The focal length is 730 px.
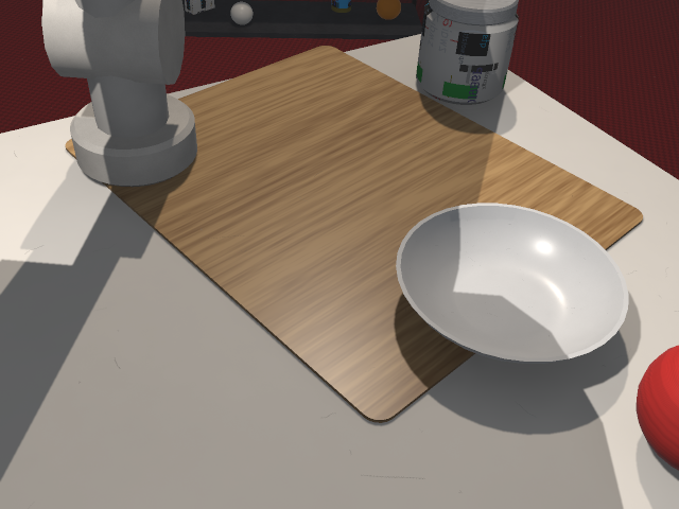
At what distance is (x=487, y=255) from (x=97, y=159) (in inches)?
11.91

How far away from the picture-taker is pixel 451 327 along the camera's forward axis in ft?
1.55

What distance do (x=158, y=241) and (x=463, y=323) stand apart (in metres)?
0.23

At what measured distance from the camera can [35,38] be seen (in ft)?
7.54

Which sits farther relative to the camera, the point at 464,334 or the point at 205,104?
the point at 205,104

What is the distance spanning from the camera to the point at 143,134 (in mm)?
571

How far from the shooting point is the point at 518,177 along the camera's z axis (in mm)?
613

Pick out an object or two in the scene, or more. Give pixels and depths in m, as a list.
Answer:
- bowl (511, 283): 0.510 m

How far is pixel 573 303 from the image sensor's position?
0.49m

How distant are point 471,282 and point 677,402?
0.17m

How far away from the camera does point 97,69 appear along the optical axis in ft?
1.72

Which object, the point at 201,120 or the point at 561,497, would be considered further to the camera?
the point at 201,120

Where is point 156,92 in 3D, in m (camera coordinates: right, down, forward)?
(-0.139, -0.123, 0.560)

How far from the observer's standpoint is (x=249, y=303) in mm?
489

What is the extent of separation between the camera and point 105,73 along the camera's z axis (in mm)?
530

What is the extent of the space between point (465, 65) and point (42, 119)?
1.58 m

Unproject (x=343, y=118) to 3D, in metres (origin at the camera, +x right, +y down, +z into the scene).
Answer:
(0.003, -0.124, 0.671)

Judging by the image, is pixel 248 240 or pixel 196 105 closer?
pixel 248 240
